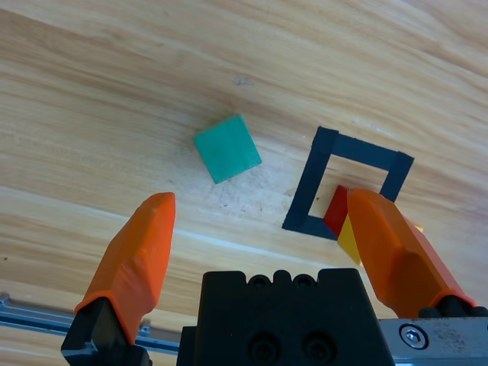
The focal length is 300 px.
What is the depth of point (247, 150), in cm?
22.8
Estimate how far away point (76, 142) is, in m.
0.253
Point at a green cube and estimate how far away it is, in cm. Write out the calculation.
Pixel: (226, 146)
Edge pixels: (203, 160), (251, 137)
Apparent span = √((251 - 203)² + (160 - 137)²) = 53 px
True span ≈ 4.0 cm
Depth = focal length × true span / apparent span = 300 × 4.0 / 53 = 22.6 cm
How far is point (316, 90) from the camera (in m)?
0.261
